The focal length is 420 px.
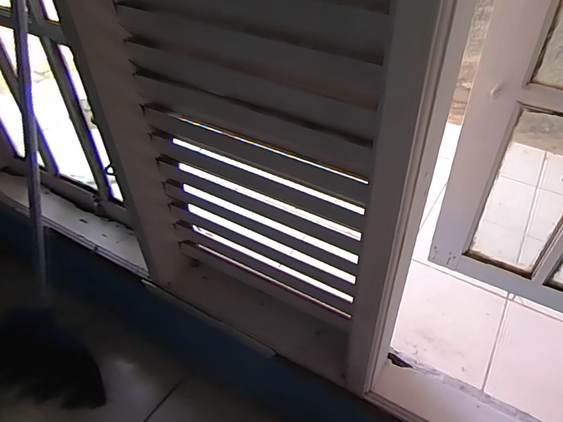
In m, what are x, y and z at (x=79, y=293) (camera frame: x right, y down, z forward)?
(-0.481, 0.199, 1.083)

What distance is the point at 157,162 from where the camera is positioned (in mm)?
768

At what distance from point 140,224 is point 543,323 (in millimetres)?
1068

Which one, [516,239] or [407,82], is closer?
[407,82]

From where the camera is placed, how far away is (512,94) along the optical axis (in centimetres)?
54.4

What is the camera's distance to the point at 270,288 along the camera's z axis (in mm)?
932

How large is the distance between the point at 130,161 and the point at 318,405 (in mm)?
712

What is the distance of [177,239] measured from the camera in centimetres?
88.2

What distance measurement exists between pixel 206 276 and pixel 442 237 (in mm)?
510

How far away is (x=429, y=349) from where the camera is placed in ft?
3.604

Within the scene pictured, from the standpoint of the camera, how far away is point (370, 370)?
666 mm

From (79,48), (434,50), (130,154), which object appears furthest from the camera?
(130,154)

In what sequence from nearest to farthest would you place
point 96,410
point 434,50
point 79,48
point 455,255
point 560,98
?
point 434,50
point 560,98
point 79,48
point 455,255
point 96,410

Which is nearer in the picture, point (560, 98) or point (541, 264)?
point (560, 98)

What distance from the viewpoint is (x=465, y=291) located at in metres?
1.234

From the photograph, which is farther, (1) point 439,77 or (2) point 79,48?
(2) point 79,48

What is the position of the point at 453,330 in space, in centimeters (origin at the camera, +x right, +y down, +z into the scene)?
(48.7, 33.7, 114.0)

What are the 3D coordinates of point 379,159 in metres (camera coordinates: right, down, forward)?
(0.100, -0.052, 0.412)

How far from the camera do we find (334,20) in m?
0.445

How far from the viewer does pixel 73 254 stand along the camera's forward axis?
1009mm

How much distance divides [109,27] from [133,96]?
4.14 inches

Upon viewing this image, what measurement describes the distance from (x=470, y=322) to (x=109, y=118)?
41.17 inches

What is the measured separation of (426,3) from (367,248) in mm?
287
